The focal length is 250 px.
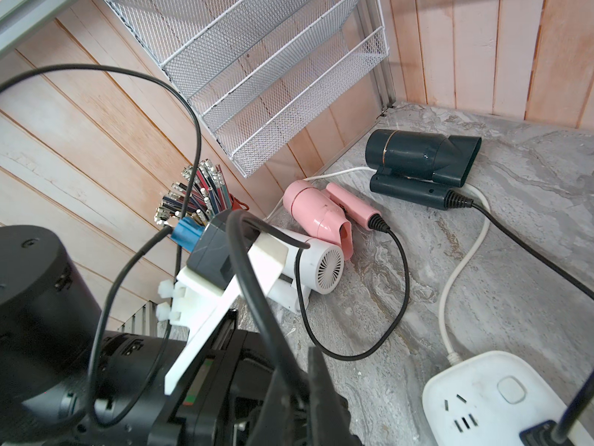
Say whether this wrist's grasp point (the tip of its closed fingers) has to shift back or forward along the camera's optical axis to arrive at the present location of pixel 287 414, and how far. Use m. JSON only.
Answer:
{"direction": "back", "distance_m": 0.034}

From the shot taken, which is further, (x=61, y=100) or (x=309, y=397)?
(x=61, y=100)

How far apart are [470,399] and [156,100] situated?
53.5 centimetres

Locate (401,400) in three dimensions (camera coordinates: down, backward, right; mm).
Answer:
(170, -256, 108)

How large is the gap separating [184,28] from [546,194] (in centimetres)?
53.0

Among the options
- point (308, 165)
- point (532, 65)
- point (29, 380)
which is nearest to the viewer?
point (29, 380)

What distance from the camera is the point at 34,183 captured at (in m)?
0.392

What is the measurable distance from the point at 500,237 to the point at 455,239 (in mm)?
47

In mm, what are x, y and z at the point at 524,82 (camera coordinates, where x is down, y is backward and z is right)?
(-206, -381, 360)

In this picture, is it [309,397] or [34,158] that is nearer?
[309,397]

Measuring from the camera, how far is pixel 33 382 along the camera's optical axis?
121 millimetres

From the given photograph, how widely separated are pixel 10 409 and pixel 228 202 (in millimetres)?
302

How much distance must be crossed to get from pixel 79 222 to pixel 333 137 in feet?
1.726

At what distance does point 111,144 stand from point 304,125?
31.6cm

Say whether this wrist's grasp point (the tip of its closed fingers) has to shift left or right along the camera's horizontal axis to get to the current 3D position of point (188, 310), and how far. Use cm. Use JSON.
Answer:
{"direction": "left", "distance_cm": 6.3}

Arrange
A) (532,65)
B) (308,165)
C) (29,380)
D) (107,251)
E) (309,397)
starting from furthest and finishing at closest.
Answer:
1. (308,165)
2. (107,251)
3. (532,65)
4. (29,380)
5. (309,397)

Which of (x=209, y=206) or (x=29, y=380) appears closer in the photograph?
(x=29, y=380)

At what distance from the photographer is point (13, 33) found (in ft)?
1.001

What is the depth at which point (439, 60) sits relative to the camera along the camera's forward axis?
1.544 feet

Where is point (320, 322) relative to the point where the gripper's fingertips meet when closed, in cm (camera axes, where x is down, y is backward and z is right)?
(8.0, -25.3, 3.0)

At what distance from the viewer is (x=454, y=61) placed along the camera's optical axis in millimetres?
451

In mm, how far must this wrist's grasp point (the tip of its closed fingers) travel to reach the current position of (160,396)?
90

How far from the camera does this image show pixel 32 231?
0.118 metres

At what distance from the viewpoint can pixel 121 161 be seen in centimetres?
42.8

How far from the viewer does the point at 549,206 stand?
289 millimetres

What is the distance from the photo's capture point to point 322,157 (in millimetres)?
607

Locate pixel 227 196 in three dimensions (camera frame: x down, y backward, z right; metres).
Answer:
(-0.039, -0.398, -0.110)
